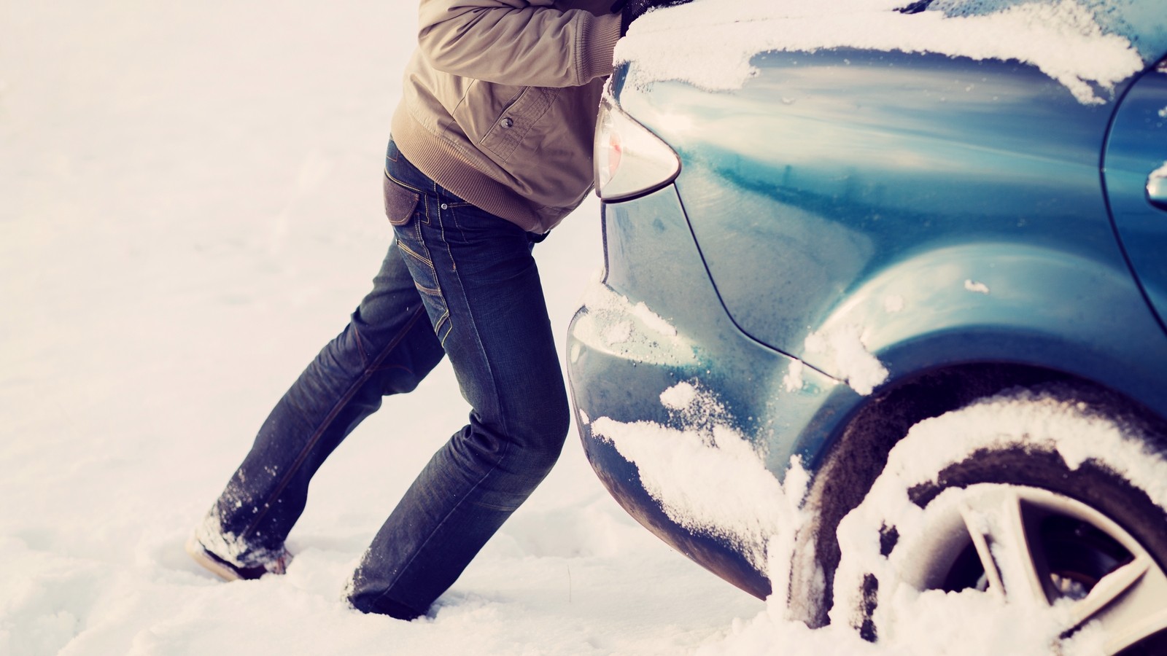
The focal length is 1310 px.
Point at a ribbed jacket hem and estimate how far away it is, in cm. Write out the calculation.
Pixel: (464, 174)
Edges: (392, 125), (546, 230)
Apparent span = √((546 - 392)² + (230 - 125)²) = 186 px
Actual span ≈ 37.1 cm
Depth = focal length × actual span / apparent span = 1310 × 37.1 / 186 = 261.3 cm
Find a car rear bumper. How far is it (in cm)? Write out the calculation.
Pixel: (690, 397)
Edges: (610, 205), (767, 593)
Apparent span = √((767 - 610)² + (593 - 205)²) = 419 px
Actual span ≈ 73.1 cm
Depth = focal length × actual span / apparent span = 1310 × 73.1 / 419 = 228.5 cm
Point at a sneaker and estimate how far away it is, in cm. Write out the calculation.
Pixel: (231, 568)
Edges: (187, 552), (285, 571)
Apparent span = √((285 - 187)² + (571 - 552)²) = 100 px
Actual span ≈ 23.8 cm
Depth = focal length × actual span / apparent span = 1310 × 23.8 / 100 = 311.8 cm
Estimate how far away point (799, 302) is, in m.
2.114
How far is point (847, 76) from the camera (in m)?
2.070
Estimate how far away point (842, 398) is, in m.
2.082
